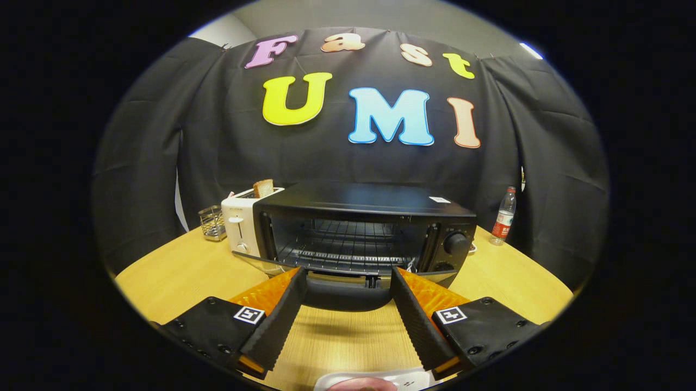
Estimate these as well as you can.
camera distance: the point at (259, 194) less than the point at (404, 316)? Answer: No.
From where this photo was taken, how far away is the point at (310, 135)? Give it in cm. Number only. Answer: 63.2
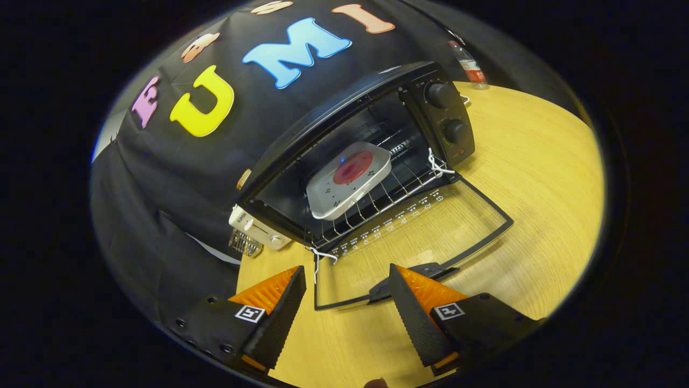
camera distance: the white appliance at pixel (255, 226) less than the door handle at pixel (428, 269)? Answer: No.
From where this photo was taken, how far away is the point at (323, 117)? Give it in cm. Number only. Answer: 15.8
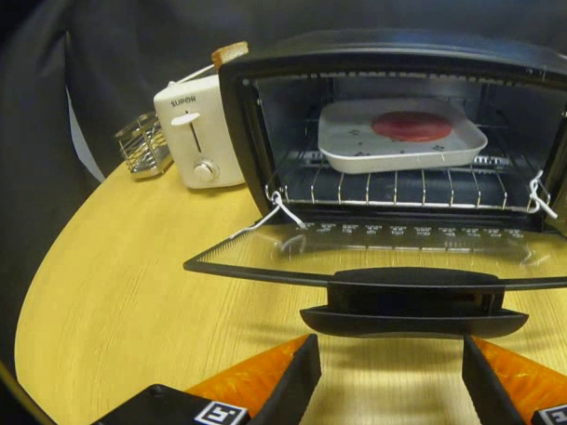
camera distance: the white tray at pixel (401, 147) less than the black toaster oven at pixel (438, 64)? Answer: No.
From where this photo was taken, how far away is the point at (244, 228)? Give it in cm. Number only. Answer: 29.4
